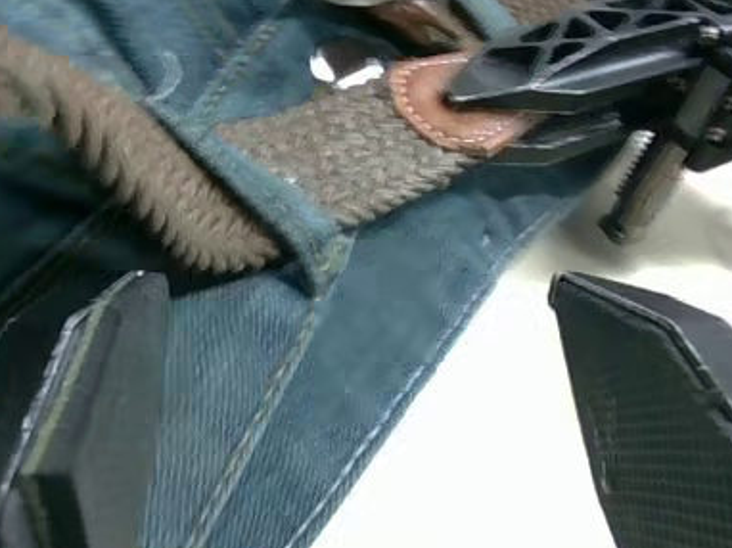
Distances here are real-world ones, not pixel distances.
Please estimate how far the point at (683, 422) lies from the point at (619, 353). -> Approximately 1.3 cm.
Please estimate how far the point at (432, 355) lies from the point at (280, 184). -> Approximately 4.9 cm.
Please estimate how far the point at (71, 353) lies from the point at (69, 261). -> Approximately 4.2 cm.
What depth does the camera see the point at (432, 355) at? -> About 16.0 cm from the camera.
